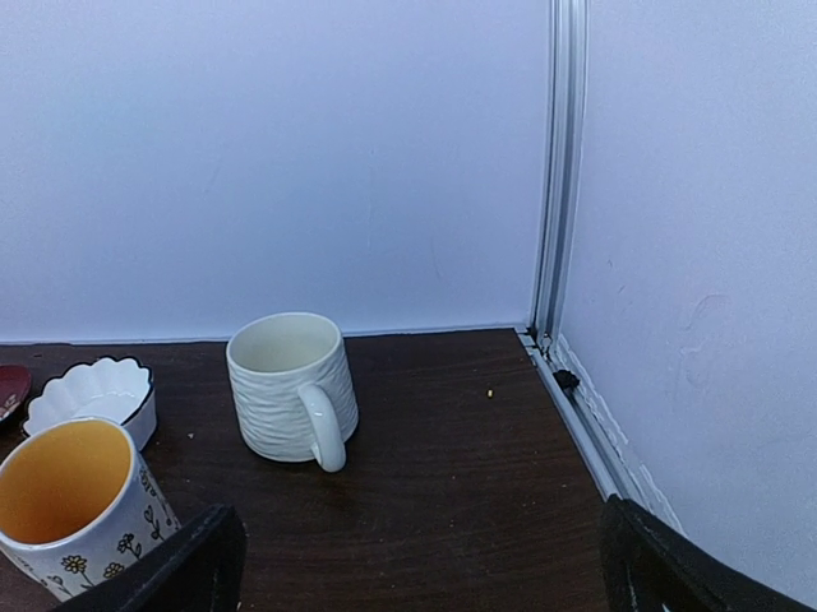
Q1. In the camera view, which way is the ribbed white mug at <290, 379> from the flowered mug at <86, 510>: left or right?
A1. right

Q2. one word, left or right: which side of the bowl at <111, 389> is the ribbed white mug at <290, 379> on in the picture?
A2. right

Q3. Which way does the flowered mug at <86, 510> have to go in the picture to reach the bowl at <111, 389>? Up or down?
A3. up

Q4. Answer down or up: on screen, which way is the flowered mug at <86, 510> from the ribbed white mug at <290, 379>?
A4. down

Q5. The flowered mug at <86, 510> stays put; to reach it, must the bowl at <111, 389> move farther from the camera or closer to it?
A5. closer

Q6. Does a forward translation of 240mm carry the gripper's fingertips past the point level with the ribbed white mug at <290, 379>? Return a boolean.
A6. true

